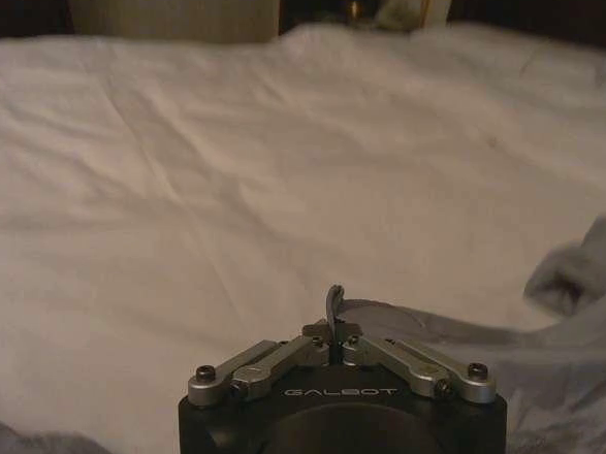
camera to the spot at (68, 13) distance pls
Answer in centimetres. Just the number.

226.9

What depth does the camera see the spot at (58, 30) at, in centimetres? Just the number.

225.9

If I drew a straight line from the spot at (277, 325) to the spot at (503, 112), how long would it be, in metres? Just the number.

0.693

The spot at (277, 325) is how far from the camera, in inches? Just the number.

14.1

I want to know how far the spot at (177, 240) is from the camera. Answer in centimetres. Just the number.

41.7

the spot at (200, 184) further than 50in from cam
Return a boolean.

False

